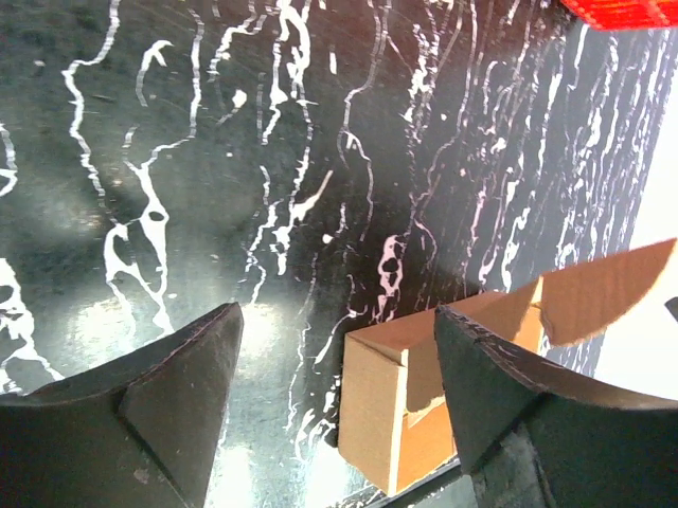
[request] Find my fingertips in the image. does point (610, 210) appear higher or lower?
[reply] higher
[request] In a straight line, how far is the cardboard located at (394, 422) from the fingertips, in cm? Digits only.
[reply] 12.4
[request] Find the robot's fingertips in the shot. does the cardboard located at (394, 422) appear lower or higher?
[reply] lower
